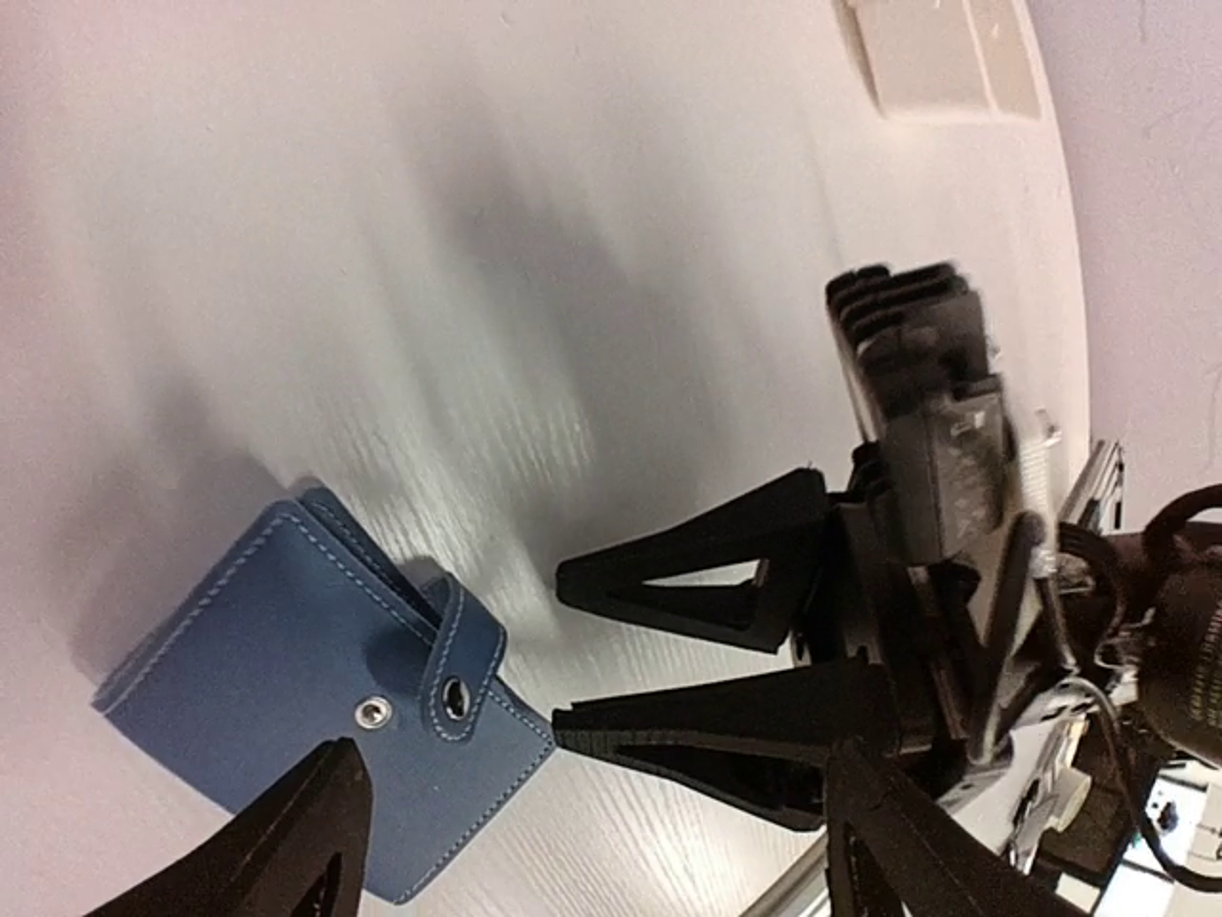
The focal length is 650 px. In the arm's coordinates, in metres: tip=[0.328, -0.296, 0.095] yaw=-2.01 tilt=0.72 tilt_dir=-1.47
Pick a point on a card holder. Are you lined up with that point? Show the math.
Card holder: at (308, 705)
Going straight down, the gripper lands at: (435, 659)
Error right in the picture ≈ -0.028 m
Error up in the picture ≈ -0.010 m
Picture right, in the arm's axes = (cos(yaw), sin(yaw)) = (cos(-2.01), sin(-2.01)) = (-0.425, -0.905)
Picture up, in the arm's axes = (-sin(yaw), cos(yaw)) = (0.905, -0.425)
Move = error right × picture right + error up × picture up = -0.028 × (-0.425, -0.905) + (-0.010) × (0.905, -0.425) = (0.003, 0.030) m
Target = tip + move = (0.328, -0.296) + (0.003, 0.030) = (0.331, -0.266) m
Distance to move = √(0.003² + 0.030²) = 0.030 m
Lined up (within 0.02 m)? 0.030 ≥ 0.02, so no
